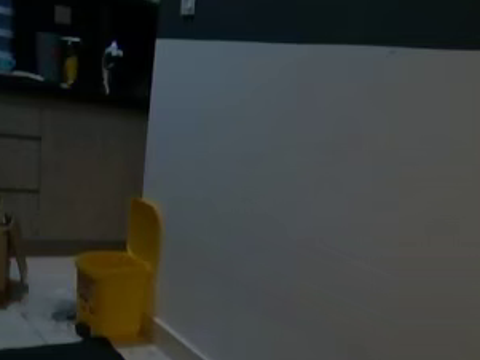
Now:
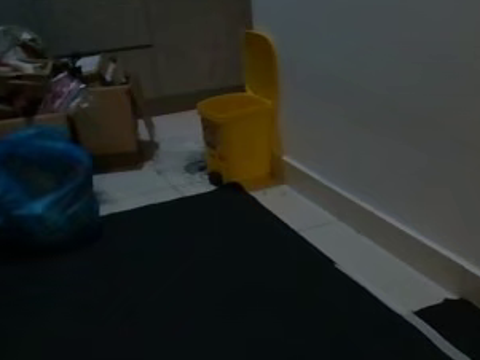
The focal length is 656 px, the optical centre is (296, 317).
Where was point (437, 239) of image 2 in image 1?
out of view
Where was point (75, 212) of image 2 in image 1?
out of view
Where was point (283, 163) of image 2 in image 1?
[153, 324]
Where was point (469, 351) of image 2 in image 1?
out of view
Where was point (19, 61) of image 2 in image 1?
out of view
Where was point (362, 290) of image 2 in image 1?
out of view
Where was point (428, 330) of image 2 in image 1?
out of view
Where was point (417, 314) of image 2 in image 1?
out of view
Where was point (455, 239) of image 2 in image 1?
out of view
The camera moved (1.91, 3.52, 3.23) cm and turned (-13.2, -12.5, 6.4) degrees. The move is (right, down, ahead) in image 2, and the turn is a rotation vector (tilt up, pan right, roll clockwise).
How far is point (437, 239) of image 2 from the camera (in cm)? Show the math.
In image 1: out of view, so can't triangulate
Depth: about 121.5 cm
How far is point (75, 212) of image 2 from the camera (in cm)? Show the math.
In image 1: out of view, so can't triangulate
Depth: about 129.4 cm
